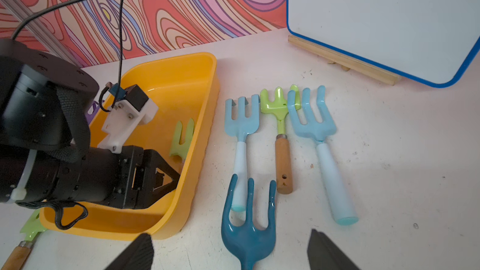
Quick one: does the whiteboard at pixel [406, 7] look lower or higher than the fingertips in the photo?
higher
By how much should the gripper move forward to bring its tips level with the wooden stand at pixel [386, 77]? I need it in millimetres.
approx. 251 millimetres
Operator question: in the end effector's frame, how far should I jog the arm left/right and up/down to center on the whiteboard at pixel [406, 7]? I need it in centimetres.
21.9 centimetres to the right, 9.9 centimetres up
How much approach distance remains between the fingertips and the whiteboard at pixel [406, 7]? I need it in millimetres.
approx. 237 millimetres
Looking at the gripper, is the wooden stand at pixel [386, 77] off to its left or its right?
right
